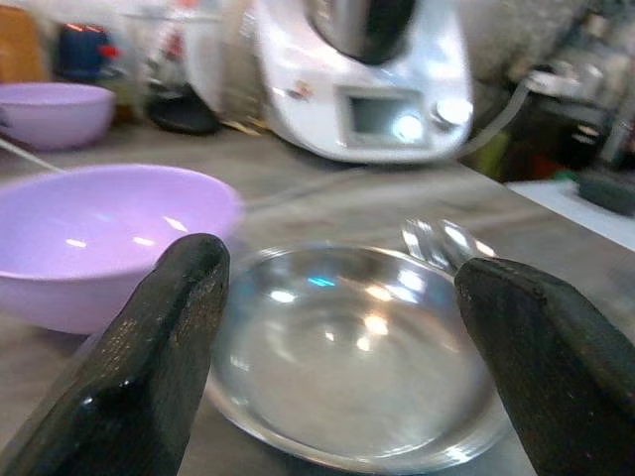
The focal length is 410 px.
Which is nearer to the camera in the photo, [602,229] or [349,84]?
[602,229]

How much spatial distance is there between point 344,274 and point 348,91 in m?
0.33

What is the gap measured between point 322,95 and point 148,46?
0.977 feet

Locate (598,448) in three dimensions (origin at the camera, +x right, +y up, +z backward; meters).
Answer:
(0.042, -0.032, -0.060)

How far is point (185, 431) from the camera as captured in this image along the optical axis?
7.3 centimetres

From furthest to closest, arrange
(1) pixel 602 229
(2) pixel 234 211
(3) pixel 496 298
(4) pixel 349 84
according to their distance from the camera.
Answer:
(4) pixel 349 84
(1) pixel 602 229
(2) pixel 234 211
(3) pixel 496 298

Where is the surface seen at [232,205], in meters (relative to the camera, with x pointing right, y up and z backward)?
(-0.054, 0.019, -0.246)

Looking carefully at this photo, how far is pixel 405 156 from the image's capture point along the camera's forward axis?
51.6 centimetres

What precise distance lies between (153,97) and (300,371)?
52.4 cm

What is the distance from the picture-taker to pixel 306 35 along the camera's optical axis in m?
0.52

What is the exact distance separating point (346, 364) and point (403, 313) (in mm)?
49

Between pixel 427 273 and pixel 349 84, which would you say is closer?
pixel 427 273

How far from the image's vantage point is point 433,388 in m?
0.20

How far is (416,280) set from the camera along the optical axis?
0.838 feet

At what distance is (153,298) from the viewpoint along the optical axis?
0.222ft

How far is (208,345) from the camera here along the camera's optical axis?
0.283ft

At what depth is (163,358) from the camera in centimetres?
6.0

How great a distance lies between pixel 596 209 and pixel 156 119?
0.61 meters

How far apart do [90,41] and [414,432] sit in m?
0.64

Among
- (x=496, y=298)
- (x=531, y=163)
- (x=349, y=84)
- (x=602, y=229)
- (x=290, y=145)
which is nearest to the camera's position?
(x=496, y=298)

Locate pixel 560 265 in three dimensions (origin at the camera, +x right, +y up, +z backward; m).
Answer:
(0.206, -0.025, -0.345)

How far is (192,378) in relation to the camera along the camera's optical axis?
0.07 m

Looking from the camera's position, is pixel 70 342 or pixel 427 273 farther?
pixel 427 273
